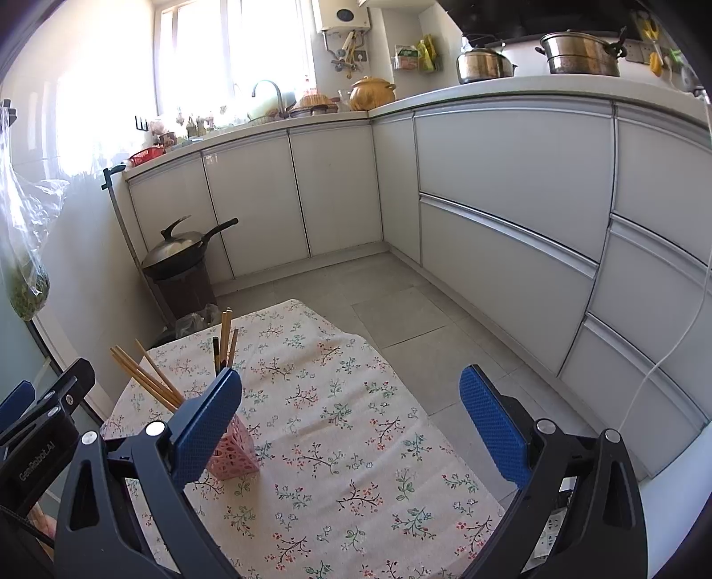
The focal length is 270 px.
Compute the depth of the cloth at (356,446) in camera coordinates. Answer in metres. Digits only.
Answer:
0.34
Compute the depth of the spot at pixel (187,374) in camera coordinates. Answer in metres. Digits only.
Answer:
0.48
Compute the depth of the spot at pixel (202,258) in camera coordinates. Answer in metres. Digits only.
Answer:
1.02
Compute the depth of the holder at (232,454) in camera coordinates. Answer in metres. Digits only.
Answer:
0.28
Compute the depth of the spot at pixel (365,451) in camera coordinates. Answer in metres. Digits only.
Answer:
0.33
Compute the depth of the spot at pixel (251,69) in camera coordinates. Answer in metres. Digits only.
Answer:
1.25
Camera distance of the spot at pixel (451,310), in metres? Digits only.
Answer:
1.01
